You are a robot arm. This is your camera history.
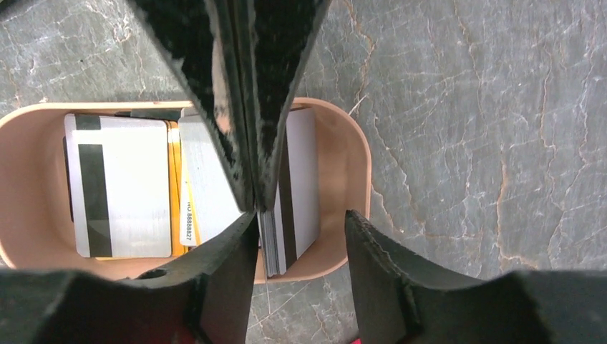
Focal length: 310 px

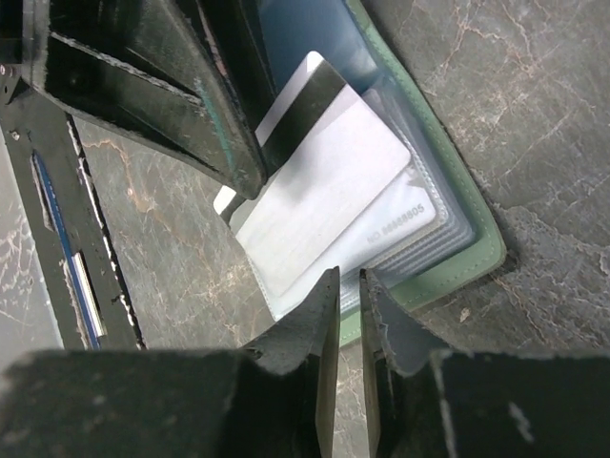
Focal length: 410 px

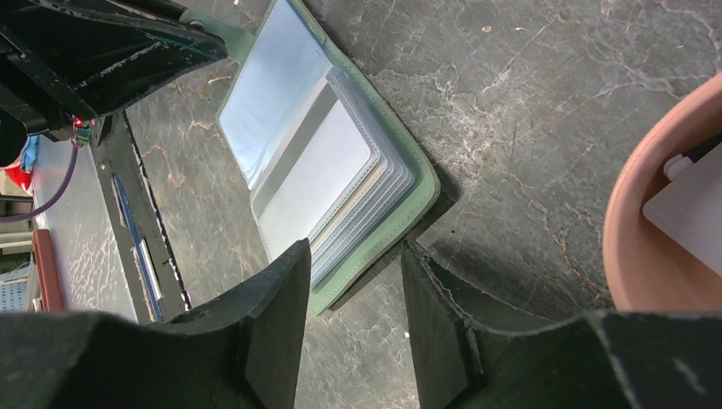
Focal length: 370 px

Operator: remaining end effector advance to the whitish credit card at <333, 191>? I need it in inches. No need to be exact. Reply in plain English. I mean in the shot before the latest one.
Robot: The gripper's remaining advance to be level with the whitish credit card at <333, 191> is 1 in.
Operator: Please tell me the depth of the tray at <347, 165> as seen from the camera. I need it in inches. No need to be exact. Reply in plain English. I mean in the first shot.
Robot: The z-distance from the camera to the tray at <347, 165> is 8 in.
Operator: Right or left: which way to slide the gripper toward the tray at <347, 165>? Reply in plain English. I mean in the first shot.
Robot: Relative to the end effector, the tray at <347, 165> falls on the right.
